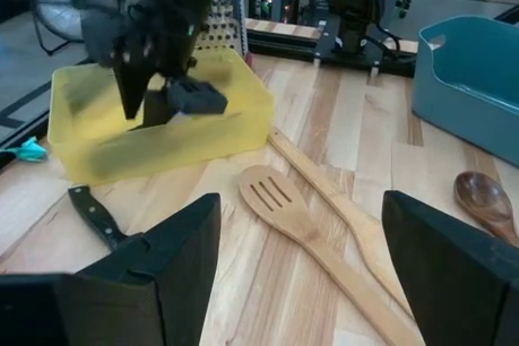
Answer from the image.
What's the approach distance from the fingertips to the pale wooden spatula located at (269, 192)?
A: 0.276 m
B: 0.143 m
A

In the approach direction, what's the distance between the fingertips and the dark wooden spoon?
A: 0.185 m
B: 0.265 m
B

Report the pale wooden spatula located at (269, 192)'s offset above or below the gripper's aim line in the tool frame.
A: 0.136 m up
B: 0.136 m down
B

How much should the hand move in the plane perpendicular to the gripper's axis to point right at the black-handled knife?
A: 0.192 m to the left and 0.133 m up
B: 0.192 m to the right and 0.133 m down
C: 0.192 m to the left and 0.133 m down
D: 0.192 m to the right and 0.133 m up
C

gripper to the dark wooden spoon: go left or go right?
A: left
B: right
B

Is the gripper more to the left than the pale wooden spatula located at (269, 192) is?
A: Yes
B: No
B

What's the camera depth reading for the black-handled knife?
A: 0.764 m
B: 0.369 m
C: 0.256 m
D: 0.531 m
B

